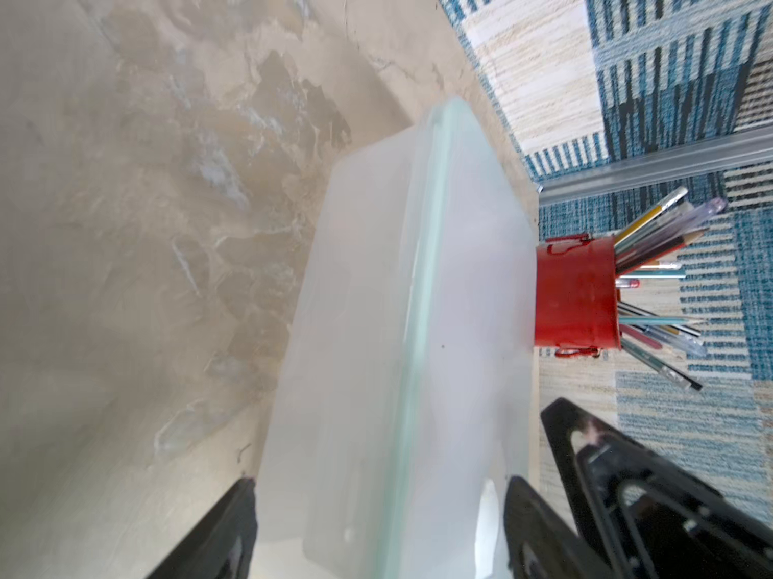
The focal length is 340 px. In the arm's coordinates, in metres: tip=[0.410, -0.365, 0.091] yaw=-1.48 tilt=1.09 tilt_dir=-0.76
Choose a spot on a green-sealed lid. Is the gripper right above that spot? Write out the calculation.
Green-sealed lid: at (431, 265)
Going straight down, the gripper lands at: (383, 490)
Gap right in the image ≈ 0.020 m
Gap up in the image ≈ 0.062 m
Image right, in the arm's axes = (cos(yaw), sin(yaw)) = (cos(-1.48), sin(-1.48)) = (0.091, -0.996)
Image up, in the arm's axes = (-sin(yaw), cos(yaw)) = (0.996, 0.091)
Move = gap right × image right + gap up × image up = 0.020 × (0.091, -0.996) + 0.062 × (0.996, 0.091) = (0.064, -0.014) m
New position = tip + move = (0.410, -0.365) + (0.064, -0.014) = (0.474, -0.379) m
Distance to move = √(0.064² + (-0.014)²) = 0.066 m
Lined up (within 0.02 m)? 0.066 ≥ 0.02, so no
